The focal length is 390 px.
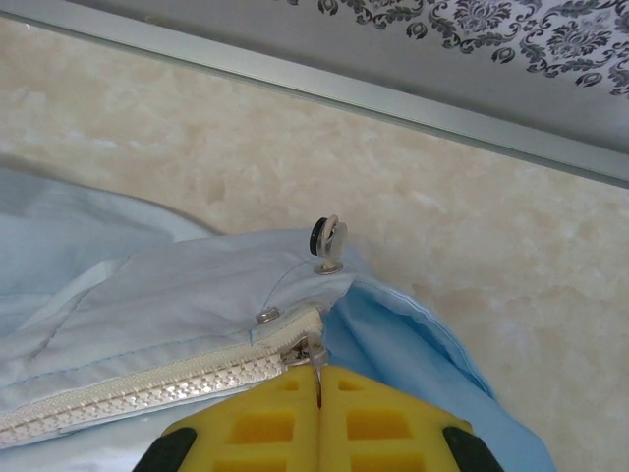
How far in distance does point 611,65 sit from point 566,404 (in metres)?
0.225

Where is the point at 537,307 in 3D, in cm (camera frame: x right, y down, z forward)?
(15.9, 4.8, 27.4)

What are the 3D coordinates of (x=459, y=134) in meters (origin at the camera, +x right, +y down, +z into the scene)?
(0.110, -0.080, 0.292)

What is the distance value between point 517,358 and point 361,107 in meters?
0.211

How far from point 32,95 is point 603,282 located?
431 millimetres

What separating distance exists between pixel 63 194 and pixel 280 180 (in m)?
0.142

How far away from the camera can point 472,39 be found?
0.244 metres

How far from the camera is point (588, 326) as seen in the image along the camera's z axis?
27.5cm

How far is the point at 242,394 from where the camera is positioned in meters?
0.076

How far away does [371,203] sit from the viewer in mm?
276

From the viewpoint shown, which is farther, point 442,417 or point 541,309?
point 541,309

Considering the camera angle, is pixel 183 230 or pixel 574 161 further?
pixel 574 161

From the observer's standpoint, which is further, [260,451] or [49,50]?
[49,50]

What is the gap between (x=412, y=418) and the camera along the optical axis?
6.7 cm

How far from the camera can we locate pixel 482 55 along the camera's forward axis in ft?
0.835

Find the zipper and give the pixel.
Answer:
(148, 388)

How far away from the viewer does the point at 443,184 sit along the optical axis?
0.281 meters

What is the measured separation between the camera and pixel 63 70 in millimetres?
273
